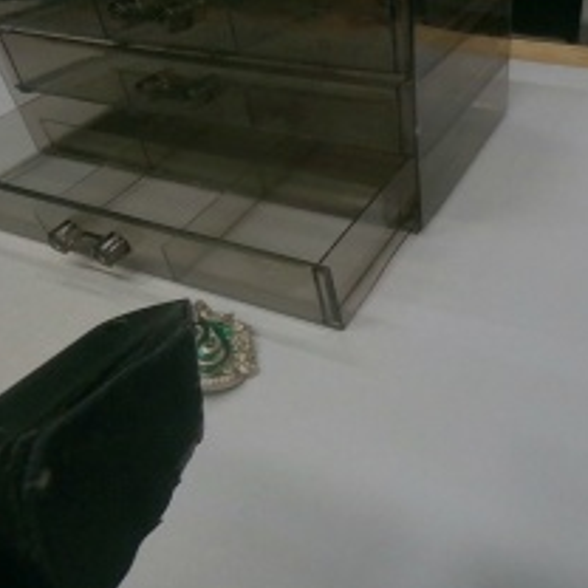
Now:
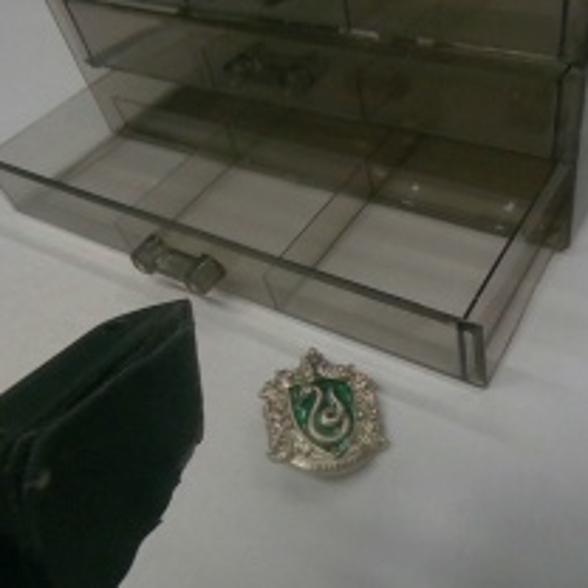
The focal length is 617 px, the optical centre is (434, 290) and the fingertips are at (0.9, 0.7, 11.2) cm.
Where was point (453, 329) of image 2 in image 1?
[309, 272]
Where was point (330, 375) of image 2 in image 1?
[212, 318]
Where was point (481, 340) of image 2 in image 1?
[333, 283]
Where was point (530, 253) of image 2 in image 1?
[388, 233]
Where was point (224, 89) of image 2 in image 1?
[139, 105]
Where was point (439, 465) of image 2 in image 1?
[299, 383]
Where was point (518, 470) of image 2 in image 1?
[364, 385]
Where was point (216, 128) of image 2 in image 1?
[132, 143]
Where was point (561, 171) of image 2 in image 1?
[408, 165]
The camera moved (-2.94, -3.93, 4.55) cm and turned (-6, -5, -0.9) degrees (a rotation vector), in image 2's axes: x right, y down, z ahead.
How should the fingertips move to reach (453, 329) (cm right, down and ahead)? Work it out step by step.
In image 1: (309, 272)
Lens distortion: small
Corrected for the turn = (309, 272) rotated by (6, 5, 0.9) degrees = (364, 206)
Parallax in y = 206 - 329 = -123 px
Pixels from centre = 206 - 290 = -84 px
Depth = (focal length * move down - pixels from centre * move ahead) / parallax = (617 * (-3.93) - (-84) * 4.55) / (-123) = (-2424.81 - (-382.2)) / (-123) = -2042.61 / (-123) = 16.6 cm
Right of the camera = (x - centre x) * depth / focal length = (453 - 434) * 16.6 / 617 = 0.5 cm
Down from the camera = (y - centre y) * depth / focal length = (329 - 290) * 16.6 / 617 = 1.0 cm
Offset = (right, down, depth) - fingertips = (0.5, 1.0, 16.6) - (0.9, 0.7, 11.2) = (-0.4, 0.3, 5.4) cm
Would the fingertips close on that exact spot? no
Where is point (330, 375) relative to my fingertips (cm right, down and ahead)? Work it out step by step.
In image 1: (212, 318)
Lens distortion: small
Corrected for the turn = (212, 318) rotated by (6, 5, 0.9) degrees = (271, 250)
Parallax in y = 250 - 375 = -125 px
Pixels from centre = 250 - 290 = -40 px
Depth = (focal length * move down - pixels from centre * move ahead) / parallax = (617 * (-3.93) - (-40) * 4.55) / (-125) = (-2424.81 - (-182)) / (-125) = -2242.81 / (-125) = 17.9 cm
Right of the camera = (x - centre x) * depth / focal length = (330 - 434) * 17.9 / 617 = -3.0 cm
Down from the camera = (y - centre y) * depth / focal length = (375 - 290) * 17.9 / 617 = 2.5 cm
Offset = (right, down, depth) - fingertips = (-3.0, 2.5, 17.9) - (0.9, 0.7, 11.2) = (-3.9, 1.8, 6.7) cm
Would the fingertips close on that exact spot? no
